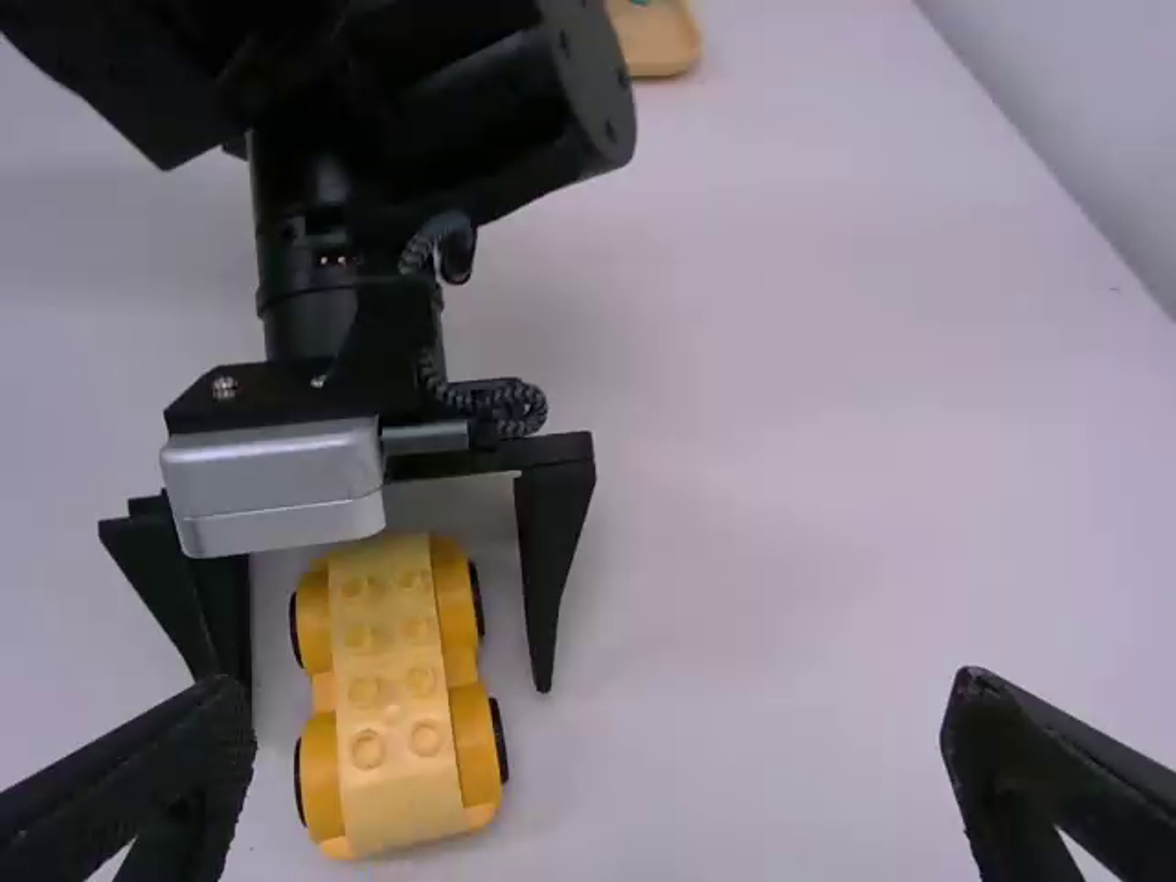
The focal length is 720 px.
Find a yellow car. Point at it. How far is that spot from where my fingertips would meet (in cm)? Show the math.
Where the fingertips would meet: pixel (595, 713), depth ~ 9.5 cm
Yellow car: pixel (388, 688), depth ~ 20.6 cm
Forward = object depth - fingertip depth = 20.6 - 9.5 = 11.1 cm
Right of the fingertips ~ -5.9 cm
Down from the fingertips ~ 3.4 cm
Total distance = sqrt(forward**2 + right**2 + down**2) = sqrt(11.1**2 + (-5.9)**2 + 3.4**2) = 13.0 cm
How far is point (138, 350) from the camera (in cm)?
30.6
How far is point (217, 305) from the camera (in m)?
0.32
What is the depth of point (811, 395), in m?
0.33
